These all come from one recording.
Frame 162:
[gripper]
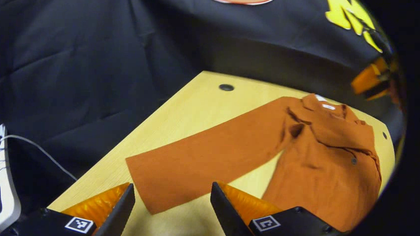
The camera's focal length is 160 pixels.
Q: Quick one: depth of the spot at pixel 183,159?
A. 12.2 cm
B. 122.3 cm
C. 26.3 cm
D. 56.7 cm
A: C. 26.3 cm
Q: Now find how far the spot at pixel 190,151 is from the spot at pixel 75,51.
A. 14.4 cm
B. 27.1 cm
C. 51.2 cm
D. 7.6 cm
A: C. 51.2 cm
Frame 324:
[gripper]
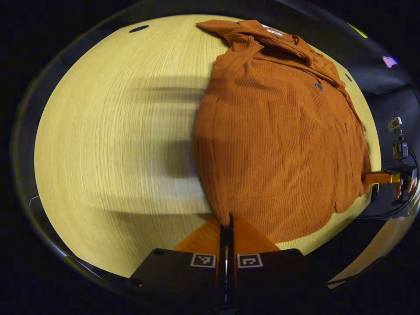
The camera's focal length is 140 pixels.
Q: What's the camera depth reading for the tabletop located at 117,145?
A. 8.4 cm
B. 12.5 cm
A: B. 12.5 cm
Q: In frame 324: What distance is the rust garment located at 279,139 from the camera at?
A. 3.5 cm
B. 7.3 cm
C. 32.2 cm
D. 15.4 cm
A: D. 15.4 cm
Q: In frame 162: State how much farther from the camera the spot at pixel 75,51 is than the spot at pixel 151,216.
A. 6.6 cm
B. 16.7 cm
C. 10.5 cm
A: B. 16.7 cm
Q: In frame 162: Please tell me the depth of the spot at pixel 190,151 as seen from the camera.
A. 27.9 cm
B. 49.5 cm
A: A. 27.9 cm
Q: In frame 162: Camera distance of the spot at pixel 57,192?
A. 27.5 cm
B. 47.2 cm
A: B. 47.2 cm
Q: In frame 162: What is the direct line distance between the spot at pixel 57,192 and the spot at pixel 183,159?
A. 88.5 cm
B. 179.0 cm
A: A. 88.5 cm
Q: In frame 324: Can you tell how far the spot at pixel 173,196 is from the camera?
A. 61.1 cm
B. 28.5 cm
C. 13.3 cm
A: C. 13.3 cm
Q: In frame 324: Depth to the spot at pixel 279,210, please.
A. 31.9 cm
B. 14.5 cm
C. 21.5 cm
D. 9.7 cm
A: B. 14.5 cm
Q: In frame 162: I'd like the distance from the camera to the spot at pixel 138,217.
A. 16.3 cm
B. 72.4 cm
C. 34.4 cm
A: A. 16.3 cm
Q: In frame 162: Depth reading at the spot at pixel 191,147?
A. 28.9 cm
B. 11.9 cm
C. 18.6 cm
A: A. 28.9 cm
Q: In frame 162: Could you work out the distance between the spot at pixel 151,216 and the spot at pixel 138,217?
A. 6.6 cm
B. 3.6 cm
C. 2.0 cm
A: C. 2.0 cm
